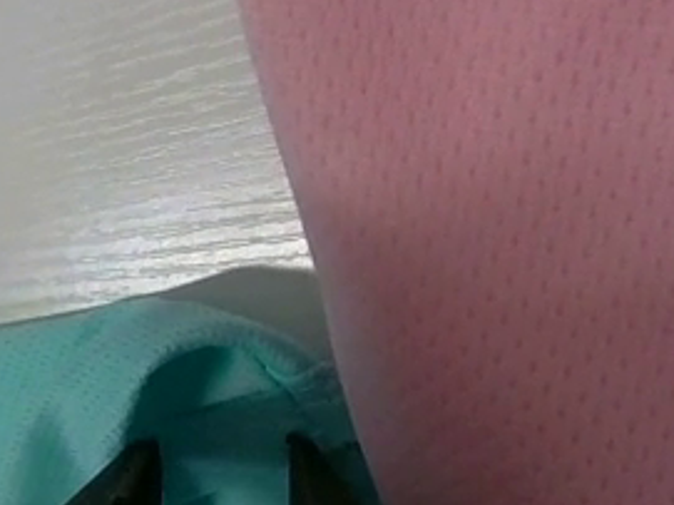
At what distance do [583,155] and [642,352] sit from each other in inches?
0.91

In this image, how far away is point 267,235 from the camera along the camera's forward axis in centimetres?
14.5

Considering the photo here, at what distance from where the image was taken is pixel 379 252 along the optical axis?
0.123m

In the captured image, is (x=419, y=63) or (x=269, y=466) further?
(x=269, y=466)

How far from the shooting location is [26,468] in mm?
167

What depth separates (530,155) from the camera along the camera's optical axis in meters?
0.115

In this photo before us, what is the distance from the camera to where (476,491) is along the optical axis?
0.395ft

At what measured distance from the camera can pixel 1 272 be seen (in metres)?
0.164

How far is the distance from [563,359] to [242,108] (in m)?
0.059

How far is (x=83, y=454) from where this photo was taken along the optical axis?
6.25 inches

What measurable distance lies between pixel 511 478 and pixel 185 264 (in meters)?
0.061

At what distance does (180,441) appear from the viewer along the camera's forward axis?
0.153m

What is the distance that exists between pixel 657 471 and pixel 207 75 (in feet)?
0.268

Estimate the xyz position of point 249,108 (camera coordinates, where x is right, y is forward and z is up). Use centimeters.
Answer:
(-1.3, 14.2, 2.1)

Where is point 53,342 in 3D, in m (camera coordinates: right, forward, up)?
(-0.048, 0.161, -0.015)

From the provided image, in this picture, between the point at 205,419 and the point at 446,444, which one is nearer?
the point at 446,444

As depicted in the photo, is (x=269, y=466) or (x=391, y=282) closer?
(x=391, y=282)

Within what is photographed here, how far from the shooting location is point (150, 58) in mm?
147

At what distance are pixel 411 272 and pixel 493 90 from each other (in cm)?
2.3

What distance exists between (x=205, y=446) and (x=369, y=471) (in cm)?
2.9

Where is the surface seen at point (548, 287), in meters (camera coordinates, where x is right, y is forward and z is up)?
(0.024, 0.115, -0.004)
